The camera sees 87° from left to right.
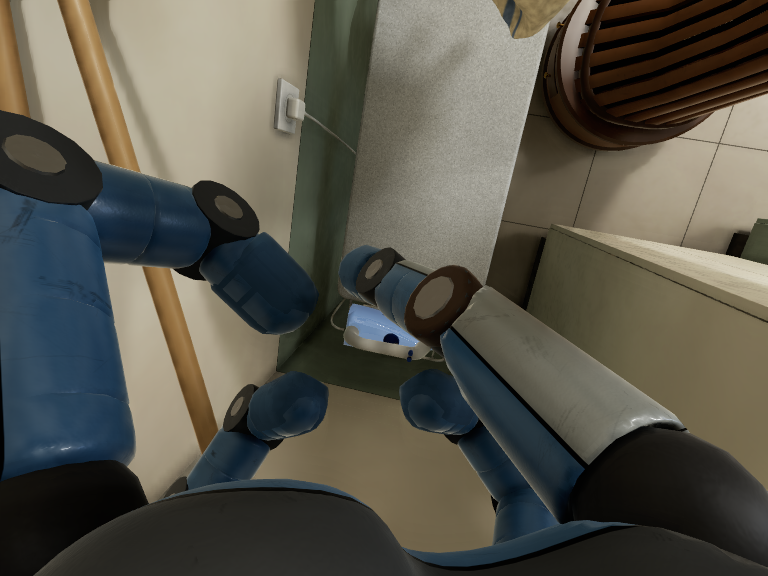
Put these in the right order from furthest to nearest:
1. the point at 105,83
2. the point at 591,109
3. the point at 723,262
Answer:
1. the point at 591,109
2. the point at 723,262
3. the point at 105,83

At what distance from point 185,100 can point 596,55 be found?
4.453 ft

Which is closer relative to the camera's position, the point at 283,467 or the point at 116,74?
the point at 116,74

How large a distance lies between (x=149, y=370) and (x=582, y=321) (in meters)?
1.078

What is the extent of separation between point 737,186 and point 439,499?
181.8 cm

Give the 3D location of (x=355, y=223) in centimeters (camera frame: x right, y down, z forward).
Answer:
(-7.3, -16.5, 103.0)

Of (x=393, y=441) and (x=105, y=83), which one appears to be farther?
(x=393, y=441)

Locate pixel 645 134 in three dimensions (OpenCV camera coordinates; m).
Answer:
(0.910, -0.534, 1.403)

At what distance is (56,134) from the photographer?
0.253 ft

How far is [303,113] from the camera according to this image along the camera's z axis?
75.9 centimetres

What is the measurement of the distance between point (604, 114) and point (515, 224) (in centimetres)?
55.9

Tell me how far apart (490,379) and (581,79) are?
1615 millimetres

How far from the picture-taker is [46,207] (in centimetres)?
6.6

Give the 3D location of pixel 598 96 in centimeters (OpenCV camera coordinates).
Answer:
(71.5, -63.8, 134.4)

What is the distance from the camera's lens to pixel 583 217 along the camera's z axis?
1.760m

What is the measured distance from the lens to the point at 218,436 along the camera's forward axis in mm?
152

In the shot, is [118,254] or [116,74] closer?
[118,254]

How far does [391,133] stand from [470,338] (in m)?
0.957

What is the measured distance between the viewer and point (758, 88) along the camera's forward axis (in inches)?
38.62

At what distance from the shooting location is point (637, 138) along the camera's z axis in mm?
1410

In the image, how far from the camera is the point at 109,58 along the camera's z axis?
371mm

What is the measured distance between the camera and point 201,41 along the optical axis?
490 mm

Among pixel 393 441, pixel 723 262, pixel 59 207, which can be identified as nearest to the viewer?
pixel 59 207
